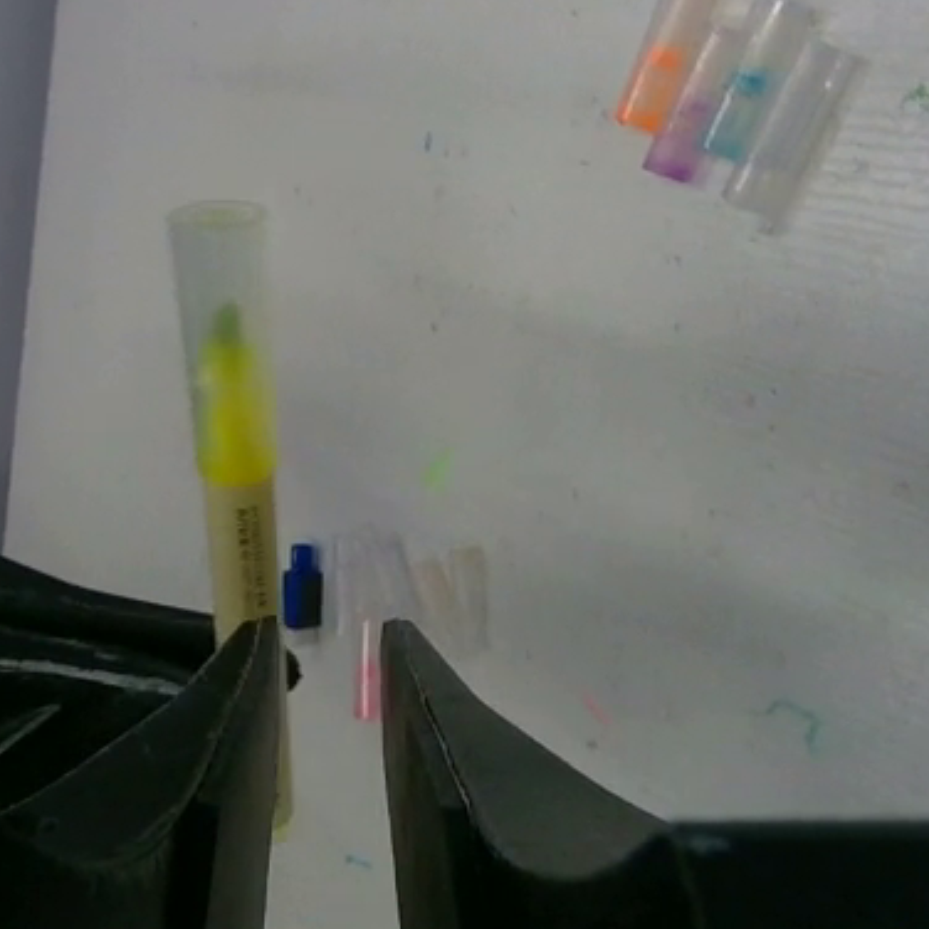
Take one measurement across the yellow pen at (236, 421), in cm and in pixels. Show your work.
Real size ≈ 1.1 cm
Opposite edges: (197, 424), (274, 420)
Size in the image = sqrt((274 - 197)^2 + (424 - 420)^2) = 77 px
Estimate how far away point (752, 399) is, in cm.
24.4
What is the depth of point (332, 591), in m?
0.384
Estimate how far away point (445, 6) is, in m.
0.325
